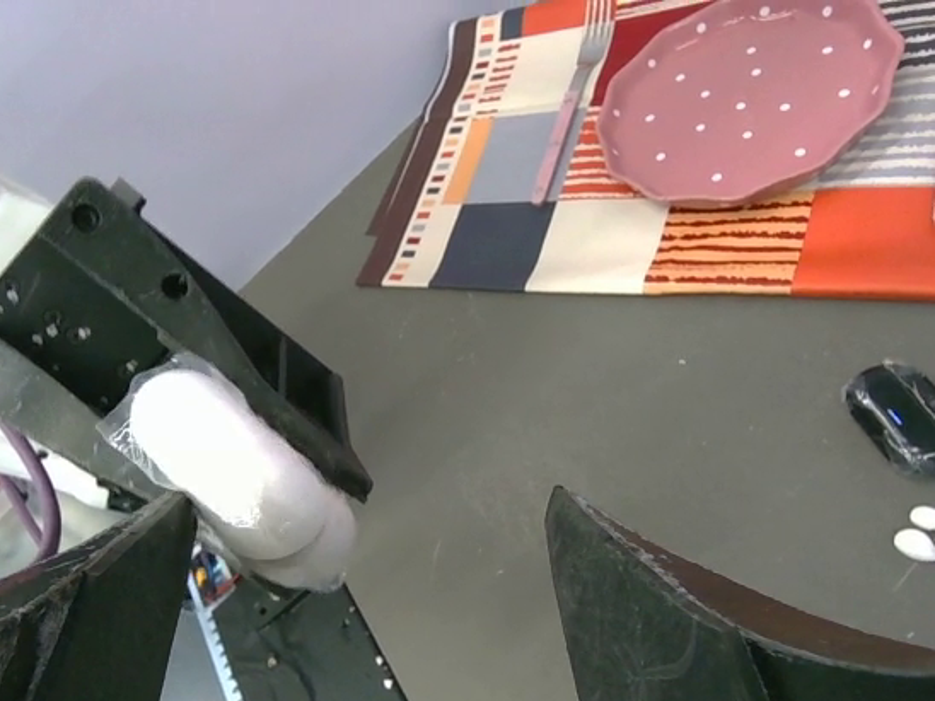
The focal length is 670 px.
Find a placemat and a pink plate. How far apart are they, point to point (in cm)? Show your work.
Placemat: pixel (454, 222), depth ≈ 60.3 cm
Pink plate: pixel (751, 92), depth ≈ 48.8 cm
Difference in the image plane ≈ 21.8 cm
Depth difference = 60.3 − 48.8 = 11.5 cm
Straight-line distance = √(difference in the image plane² + depth difference²) = √(21.8² + 11.5²) = 24.6 cm
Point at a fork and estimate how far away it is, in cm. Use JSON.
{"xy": [596, 58], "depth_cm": 59.3}
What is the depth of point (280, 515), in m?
0.141
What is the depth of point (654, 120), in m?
0.523
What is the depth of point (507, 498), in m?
0.469
